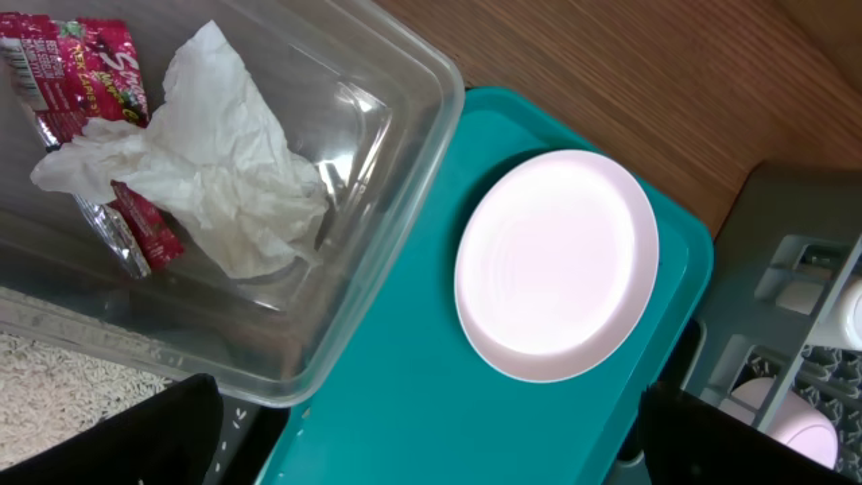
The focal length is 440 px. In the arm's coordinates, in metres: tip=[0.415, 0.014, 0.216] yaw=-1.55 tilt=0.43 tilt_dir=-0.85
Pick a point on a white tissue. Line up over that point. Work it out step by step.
White tissue: at (210, 163)
Spot straight below the gripper: (324, 236)
Gap right in the picture ≈ -0.063 m
Gap up in the picture ≈ 0.049 m
Picture right, in the arm's axes = (cos(yaw), sin(yaw)) = (cos(-1.55), sin(-1.55)) = (0.021, -1.000)
Picture up, in the arm's axes = (-sin(yaw), cos(yaw)) = (1.000, 0.021)
Move = gap right × picture right + gap up × picture up = -0.063 × (0.021, -1.000) + 0.049 × (1.000, 0.021) = (0.048, 0.064) m
New position = tip + move = (0.415, 0.014) + (0.048, 0.064) = (0.463, 0.078) m
Length of the move = √(0.048² + 0.064²) = 0.080 m
Lined up before the move (within 0.02 m)? 0.080 ≥ 0.02, so no
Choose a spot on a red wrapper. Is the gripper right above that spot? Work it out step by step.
Red wrapper: at (70, 58)
Spot straight below the gripper: (324, 236)
Gap right in the picture ≈ -0.125 m
Gap up in the picture ≈ 0.102 m
Picture right, in the arm's axes = (cos(yaw), sin(yaw)) = (cos(-1.55), sin(-1.55)) = (0.021, -1.000)
Picture up, in the arm's axes = (-sin(yaw), cos(yaw)) = (1.000, 0.021)
Move = gap right × picture right + gap up × picture up = -0.125 × (0.021, -1.000) + 0.102 × (1.000, 0.021) = (0.099, 0.127) m
New position = tip + move = (0.415, 0.014) + (0.099, 0.127) = (0.514, 0.141) m
Length of the move = √(0.099² + 0.127²) = 0.161 m
Lined up (within 0.02 m)? 0.161 ≥ 0.02, so no
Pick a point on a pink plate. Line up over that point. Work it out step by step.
Pink plate: at (558, 251)
Spot straight below the gripper: (324, 236)
Gap right in the picture ≈ 0.186 m
Gap up in the picture ≈ -0.020 m
Picture right, in the arm's axes = (cos(yaw), sin(yaw)) = (cos(-1.55), sin(-1.55)) = (0.021, -1.000)
Picture up, in the arm's axes = (-sin(yaw), cos(yaw)) = (1.000, 0.021)
Move = gap right × picture right + gap up × picture up = 0.186 × (0.021, -1.000) + (-0.020) × (1.000, 0.021) = (-0.016, -0.186) m
New position = tip + move = (0.415, 0.014) + (-0.016, -0.186) = (0.399, -0.172) m
Length of the move = √((-0.016)² + (-0.186)²) = 0.187 m
Lined up before the move (within 0.02 m)? 0.187 ≥ 0.02, so no
